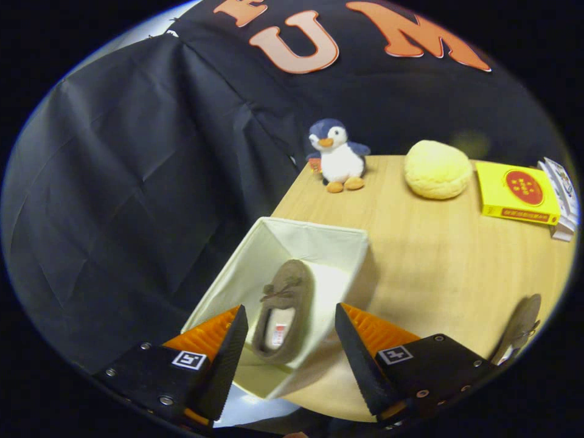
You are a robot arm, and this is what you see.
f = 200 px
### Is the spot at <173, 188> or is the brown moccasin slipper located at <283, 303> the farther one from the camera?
spot at <173, 188>

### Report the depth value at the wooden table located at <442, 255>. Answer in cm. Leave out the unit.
30.4

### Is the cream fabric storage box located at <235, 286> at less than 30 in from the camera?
Yes

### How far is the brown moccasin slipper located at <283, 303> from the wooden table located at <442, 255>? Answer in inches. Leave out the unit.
12.8

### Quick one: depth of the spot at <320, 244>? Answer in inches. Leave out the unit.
12.5

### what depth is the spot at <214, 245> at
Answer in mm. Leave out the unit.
850

